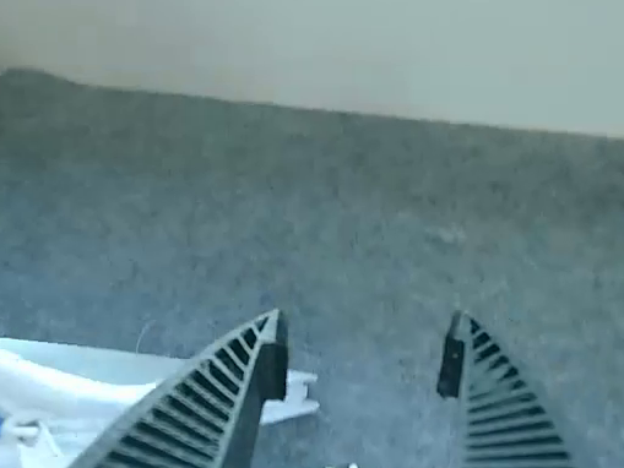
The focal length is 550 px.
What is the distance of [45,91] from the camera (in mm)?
620

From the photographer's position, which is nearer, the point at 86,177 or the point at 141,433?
the point at 141,433

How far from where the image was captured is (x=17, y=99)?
620mm

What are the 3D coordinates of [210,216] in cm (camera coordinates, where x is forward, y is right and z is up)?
(43.9, -8.0, 1.4)

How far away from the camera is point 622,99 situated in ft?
1.268

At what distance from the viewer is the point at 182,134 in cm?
51.9

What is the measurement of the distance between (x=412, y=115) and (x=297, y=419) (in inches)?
10.78

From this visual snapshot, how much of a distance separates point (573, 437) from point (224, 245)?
343 mm

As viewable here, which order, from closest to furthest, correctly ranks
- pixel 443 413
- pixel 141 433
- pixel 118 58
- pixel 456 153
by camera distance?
pixel 141 433 < pixel 443 413 < pixel 456 153 < pixel 118 58

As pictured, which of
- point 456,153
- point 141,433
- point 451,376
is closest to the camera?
point 141,433

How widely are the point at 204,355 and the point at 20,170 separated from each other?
49.6 centimetres

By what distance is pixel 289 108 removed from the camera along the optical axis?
0.511 metres

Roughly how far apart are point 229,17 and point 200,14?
0.029 meters

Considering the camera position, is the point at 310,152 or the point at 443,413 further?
the point at 310,152

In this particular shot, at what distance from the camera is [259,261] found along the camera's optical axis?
1.300ft

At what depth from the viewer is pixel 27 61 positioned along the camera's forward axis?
24.24 inches

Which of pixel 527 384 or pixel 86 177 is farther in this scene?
pixel 86 177

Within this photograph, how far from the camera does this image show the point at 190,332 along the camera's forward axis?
0.368m

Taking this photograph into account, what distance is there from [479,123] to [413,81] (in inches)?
2.54

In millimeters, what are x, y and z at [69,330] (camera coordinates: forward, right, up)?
(391, -168, -66)

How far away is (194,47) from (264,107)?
0.082 m

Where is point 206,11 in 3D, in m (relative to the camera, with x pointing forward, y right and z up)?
(0.470, -0.089, 0.189)

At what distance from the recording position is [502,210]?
385mm
